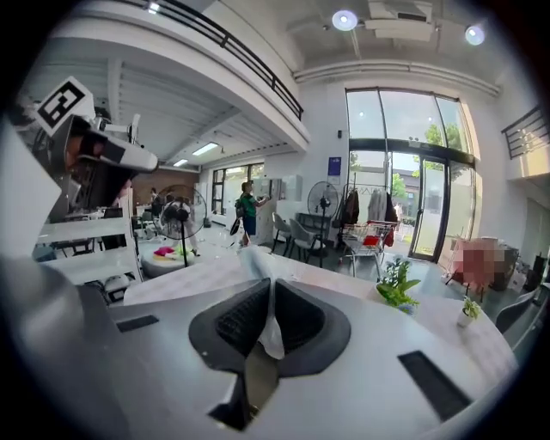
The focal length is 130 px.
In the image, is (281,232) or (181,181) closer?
(281,232)

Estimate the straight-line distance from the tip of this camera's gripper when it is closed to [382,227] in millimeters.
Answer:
1933

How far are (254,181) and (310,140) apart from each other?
6.237ft

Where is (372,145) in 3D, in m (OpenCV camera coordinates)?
(2.321, -1.723, 2.434)

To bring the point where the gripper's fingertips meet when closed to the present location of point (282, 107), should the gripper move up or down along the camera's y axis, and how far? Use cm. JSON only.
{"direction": "up", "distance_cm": 197.3}

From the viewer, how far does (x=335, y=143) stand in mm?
2734

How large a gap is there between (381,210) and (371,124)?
7.233ft

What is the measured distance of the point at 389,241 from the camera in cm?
210.2

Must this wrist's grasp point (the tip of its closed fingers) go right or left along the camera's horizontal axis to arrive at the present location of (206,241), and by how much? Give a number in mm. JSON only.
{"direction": "left", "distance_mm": 1964}

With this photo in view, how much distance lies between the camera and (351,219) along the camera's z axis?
240.3cm

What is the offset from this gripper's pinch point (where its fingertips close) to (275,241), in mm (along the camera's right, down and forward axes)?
(14, 400, 2405)

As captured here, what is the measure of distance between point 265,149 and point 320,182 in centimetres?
205.9

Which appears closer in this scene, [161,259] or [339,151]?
[161,259]

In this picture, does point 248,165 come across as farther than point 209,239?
Yes

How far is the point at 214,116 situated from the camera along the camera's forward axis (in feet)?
6.640

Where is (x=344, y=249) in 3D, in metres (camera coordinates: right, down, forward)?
(1.457, 0.670, 2.515)

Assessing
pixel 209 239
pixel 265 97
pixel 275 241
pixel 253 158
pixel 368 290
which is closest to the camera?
pixel 368 290

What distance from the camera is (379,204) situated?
2.152m

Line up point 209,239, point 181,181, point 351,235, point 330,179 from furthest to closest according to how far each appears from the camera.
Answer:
point 181,181, point 209,239, point 330,179, point 351,235

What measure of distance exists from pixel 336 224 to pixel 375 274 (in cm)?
136.0

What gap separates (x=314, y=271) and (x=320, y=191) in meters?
2.788

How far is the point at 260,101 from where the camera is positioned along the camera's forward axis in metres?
1.554

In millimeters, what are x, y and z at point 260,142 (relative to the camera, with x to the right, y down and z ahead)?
(-401, -2136, 3355)

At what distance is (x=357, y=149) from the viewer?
2644 mm

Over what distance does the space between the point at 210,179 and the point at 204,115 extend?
391.0 cm

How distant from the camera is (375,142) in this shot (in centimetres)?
238.6

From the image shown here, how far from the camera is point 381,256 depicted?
2313mm
